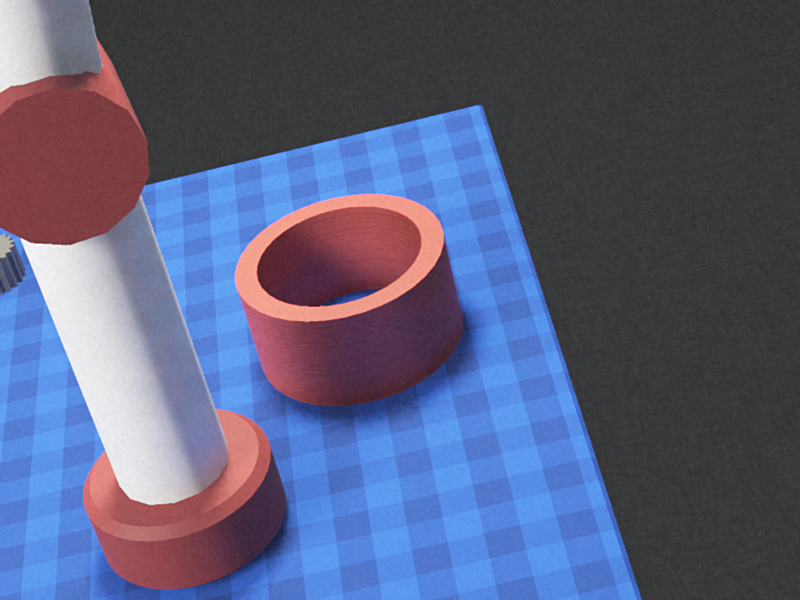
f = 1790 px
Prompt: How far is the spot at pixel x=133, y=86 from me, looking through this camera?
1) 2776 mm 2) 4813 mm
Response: 1)

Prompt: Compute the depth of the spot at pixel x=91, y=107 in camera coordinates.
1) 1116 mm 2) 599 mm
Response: 2)

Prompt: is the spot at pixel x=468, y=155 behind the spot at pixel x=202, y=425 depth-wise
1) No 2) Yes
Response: 2)

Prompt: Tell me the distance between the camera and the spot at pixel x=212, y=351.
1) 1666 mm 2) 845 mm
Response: 2)

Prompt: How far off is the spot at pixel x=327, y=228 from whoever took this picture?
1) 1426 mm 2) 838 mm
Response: 2)

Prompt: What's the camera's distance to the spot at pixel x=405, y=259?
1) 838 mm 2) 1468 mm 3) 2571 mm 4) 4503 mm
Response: 1)

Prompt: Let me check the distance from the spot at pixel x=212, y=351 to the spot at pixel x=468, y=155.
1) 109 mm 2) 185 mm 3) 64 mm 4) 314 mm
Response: 2)

